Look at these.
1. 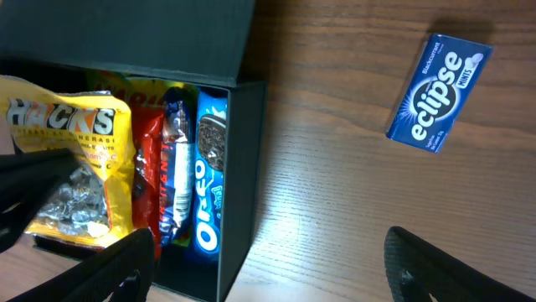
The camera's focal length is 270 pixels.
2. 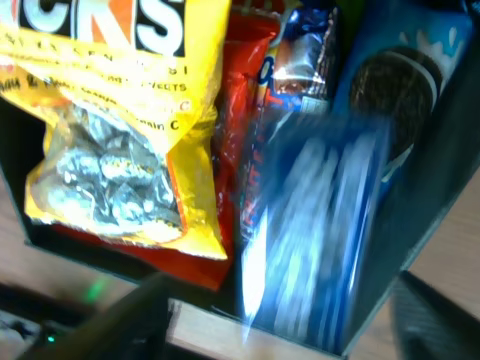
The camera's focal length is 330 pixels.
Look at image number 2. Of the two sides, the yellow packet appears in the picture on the left.
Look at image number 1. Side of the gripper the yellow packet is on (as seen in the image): left
